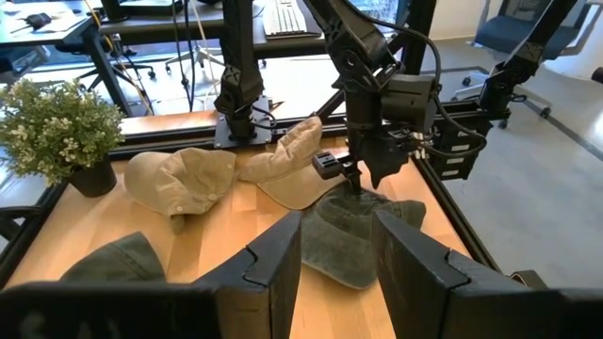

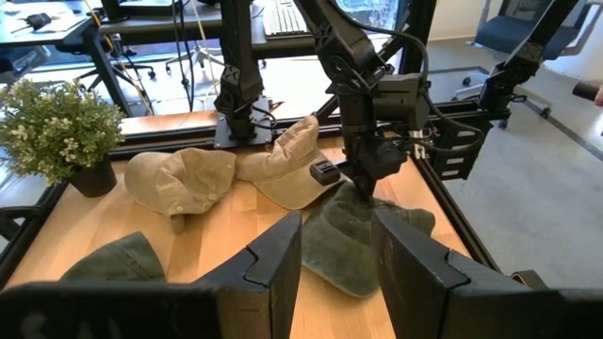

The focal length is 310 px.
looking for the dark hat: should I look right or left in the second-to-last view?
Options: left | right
left
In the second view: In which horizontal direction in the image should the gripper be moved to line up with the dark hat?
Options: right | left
left
